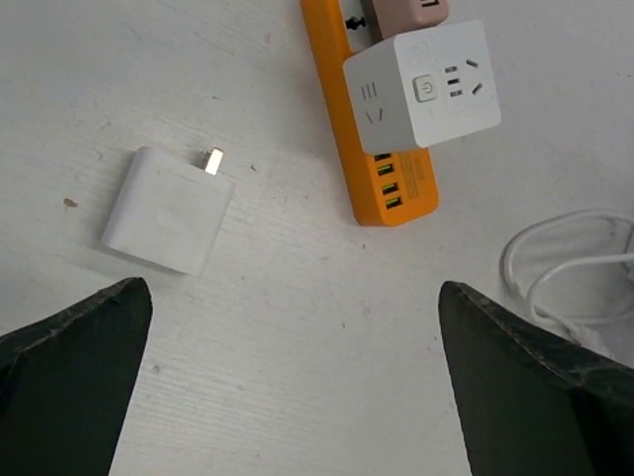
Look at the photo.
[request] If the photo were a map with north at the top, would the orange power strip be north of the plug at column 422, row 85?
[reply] no
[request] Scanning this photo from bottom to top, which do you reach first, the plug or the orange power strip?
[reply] the orange power strip
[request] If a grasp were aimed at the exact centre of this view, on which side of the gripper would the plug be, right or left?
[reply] right
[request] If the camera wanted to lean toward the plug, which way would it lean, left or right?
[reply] right
